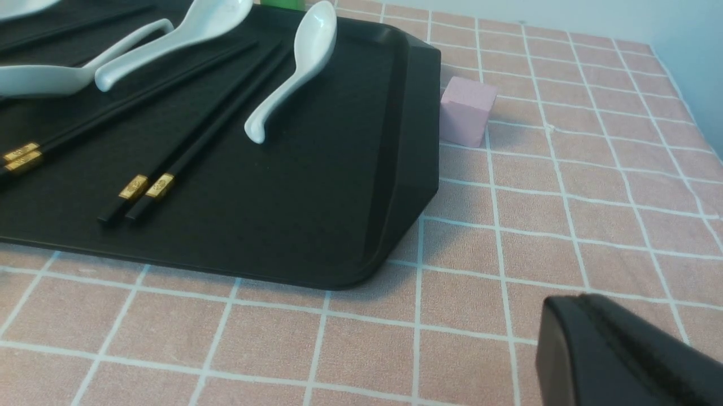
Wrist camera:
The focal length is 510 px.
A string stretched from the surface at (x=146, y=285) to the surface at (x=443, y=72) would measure 30.4 centimeters.
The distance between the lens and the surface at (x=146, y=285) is 26.8 centimeters.
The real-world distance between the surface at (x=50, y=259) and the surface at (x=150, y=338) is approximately 7.7 centimeters.
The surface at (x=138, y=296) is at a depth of 26.3 centimeters.
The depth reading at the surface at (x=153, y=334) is 25.0 centimeters.
